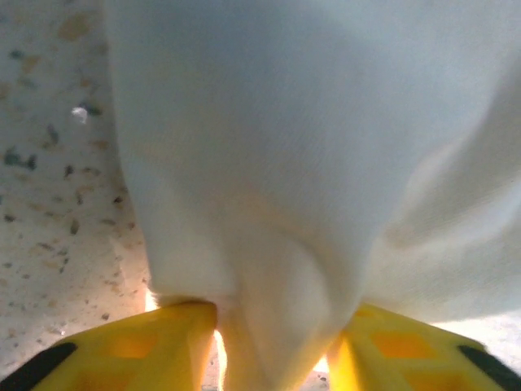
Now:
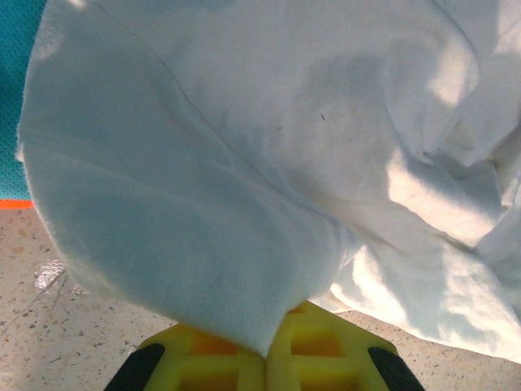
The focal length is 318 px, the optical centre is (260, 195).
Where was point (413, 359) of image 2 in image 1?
out of view
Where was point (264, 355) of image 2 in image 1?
on the gripper
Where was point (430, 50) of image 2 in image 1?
out of view
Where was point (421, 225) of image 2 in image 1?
out of view
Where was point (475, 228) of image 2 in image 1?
out of view
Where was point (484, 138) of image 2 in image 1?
out of view
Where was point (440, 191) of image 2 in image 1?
out of view
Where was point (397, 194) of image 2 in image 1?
out of view
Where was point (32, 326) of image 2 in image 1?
out of view
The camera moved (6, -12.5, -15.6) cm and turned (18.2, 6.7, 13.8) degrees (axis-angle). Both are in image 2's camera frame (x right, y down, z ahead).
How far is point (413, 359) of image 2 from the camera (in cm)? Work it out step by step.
Same point in image 1: out of view, so can't triangulate
Depth by eye ≈ 29.7 cm
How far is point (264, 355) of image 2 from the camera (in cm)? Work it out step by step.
Same point in image 1: it moves with the camera, so can't triangulate
Depth by eye ≈ 6.0 cm
